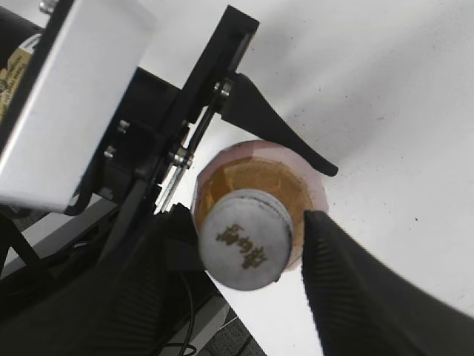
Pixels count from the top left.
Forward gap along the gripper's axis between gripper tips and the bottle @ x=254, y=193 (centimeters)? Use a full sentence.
Along where the gripper points, the separation between its tips and the bottle @ x=254, y=193 is 0.6 cm.
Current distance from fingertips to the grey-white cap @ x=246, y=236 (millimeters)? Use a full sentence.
Measured at the fingertips, my distance to the grey-white cap @ x=246, y=236 is 11 mm.
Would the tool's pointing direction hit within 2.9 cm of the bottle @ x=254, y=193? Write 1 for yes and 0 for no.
1
